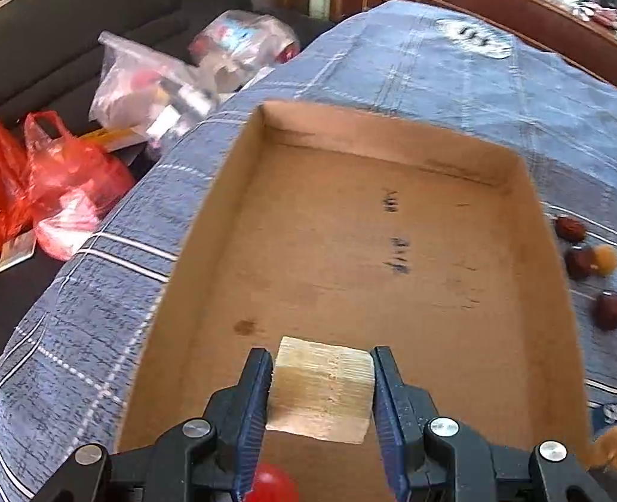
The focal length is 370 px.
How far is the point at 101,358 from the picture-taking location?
15.9 cm

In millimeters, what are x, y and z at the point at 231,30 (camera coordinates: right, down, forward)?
(-185, -524, 751)

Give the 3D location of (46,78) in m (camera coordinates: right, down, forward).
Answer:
(-0.632, -0.419, 0.648)

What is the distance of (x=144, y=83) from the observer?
2.172 feet

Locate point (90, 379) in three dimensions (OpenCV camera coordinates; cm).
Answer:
(-10.8, 6.2, 15.0)

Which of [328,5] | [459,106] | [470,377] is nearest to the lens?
[470,377]

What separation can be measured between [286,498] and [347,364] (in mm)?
68

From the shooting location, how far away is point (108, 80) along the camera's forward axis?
2.221 ft

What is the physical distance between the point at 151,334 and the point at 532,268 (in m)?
0.216

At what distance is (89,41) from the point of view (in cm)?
69.5

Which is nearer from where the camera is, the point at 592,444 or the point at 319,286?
the point at 592,444

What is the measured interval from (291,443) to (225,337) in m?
0.062

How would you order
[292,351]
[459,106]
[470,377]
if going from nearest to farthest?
[292,351], [470,377], [459,106]

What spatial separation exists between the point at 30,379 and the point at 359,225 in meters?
0.216

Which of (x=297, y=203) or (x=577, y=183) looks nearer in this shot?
(x=297, y=203)

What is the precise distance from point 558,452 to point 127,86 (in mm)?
863

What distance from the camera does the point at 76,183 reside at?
539 mm

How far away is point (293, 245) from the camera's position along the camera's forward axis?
0.218 meters

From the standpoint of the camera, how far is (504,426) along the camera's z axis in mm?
156

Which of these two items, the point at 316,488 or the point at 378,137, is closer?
the point at 316,488

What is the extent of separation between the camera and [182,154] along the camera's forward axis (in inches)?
10.30

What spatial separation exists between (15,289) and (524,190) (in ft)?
2.648

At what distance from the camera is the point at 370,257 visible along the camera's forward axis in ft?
0.707
